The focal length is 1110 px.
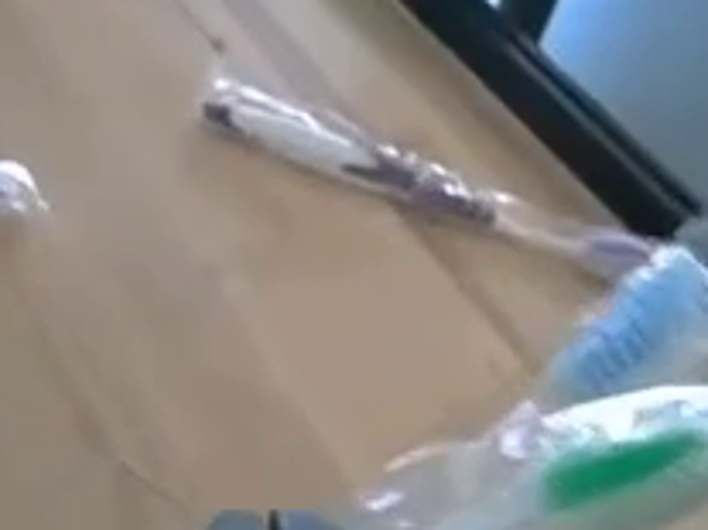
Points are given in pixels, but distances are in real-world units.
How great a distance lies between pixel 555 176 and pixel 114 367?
0.23 m

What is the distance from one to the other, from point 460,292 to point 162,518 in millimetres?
155

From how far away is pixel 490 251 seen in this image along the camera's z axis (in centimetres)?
43.7

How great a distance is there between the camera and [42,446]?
308 mm

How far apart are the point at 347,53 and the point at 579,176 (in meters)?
0.12

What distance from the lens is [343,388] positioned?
0.36 metres

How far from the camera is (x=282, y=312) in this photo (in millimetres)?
379

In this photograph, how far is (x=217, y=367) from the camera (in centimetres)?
35.1

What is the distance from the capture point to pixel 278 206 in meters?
0.42

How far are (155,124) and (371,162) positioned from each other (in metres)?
0.09

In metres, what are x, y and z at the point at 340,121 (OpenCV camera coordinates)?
(-0.007, -0.058, 0.465)

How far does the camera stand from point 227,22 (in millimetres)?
501

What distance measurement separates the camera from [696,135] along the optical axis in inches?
91.71

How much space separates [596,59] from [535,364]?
2131 millimetres

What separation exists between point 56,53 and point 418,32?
0.18 metres

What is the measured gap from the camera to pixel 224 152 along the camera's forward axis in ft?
1.42

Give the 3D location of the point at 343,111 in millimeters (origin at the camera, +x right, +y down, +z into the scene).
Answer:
(-6, -64, 478)

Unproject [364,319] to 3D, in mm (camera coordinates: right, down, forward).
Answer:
(2, 19, 389)
